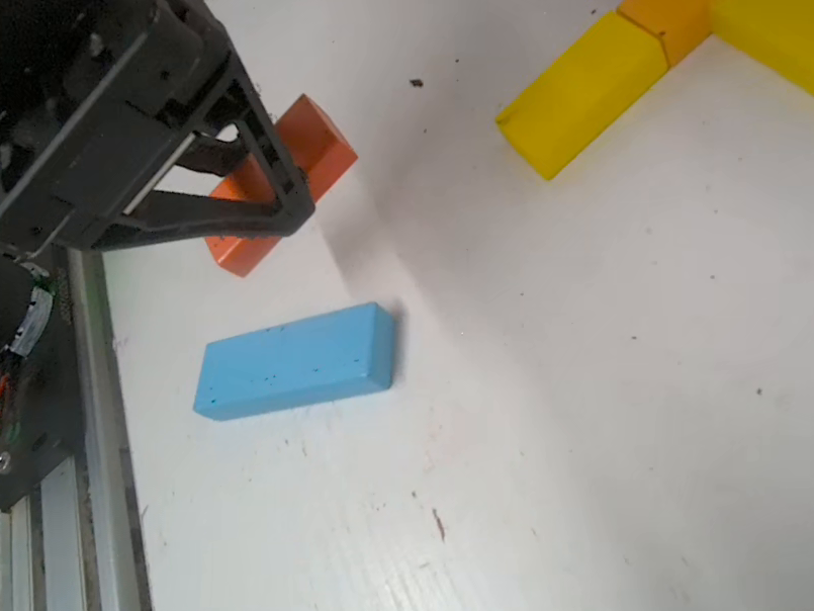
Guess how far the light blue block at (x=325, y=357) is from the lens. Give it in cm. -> 25.4 cm.
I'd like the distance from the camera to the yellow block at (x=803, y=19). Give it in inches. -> 8.6 in.
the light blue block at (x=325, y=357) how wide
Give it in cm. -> 3.1 cm.
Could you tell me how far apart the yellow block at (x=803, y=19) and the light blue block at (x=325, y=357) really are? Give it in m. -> 0.194 m.
